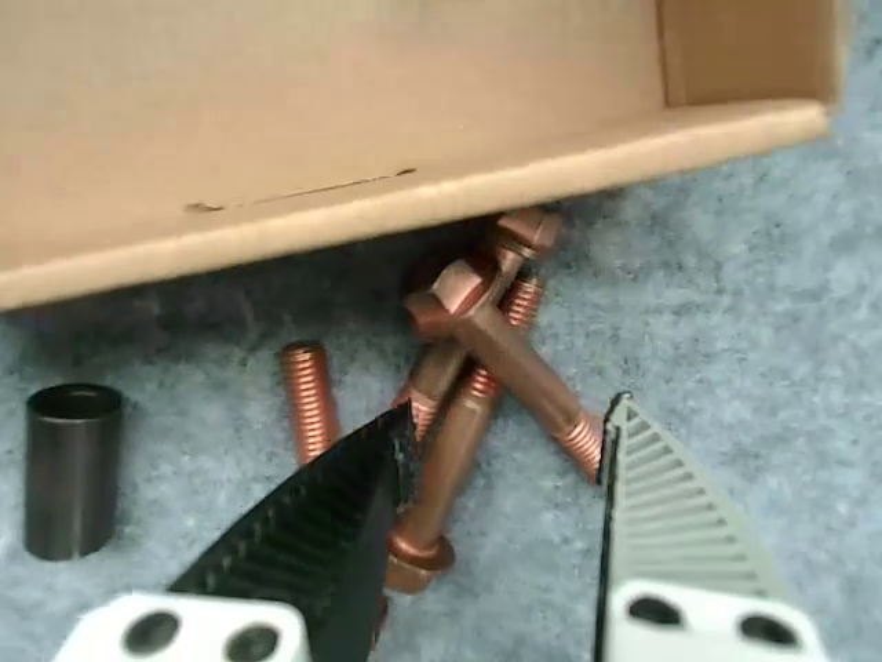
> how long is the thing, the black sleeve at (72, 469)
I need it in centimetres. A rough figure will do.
4
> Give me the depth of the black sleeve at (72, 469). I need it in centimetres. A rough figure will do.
13
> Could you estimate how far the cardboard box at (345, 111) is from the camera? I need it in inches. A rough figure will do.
5
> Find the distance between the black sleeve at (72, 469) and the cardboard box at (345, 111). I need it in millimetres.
91
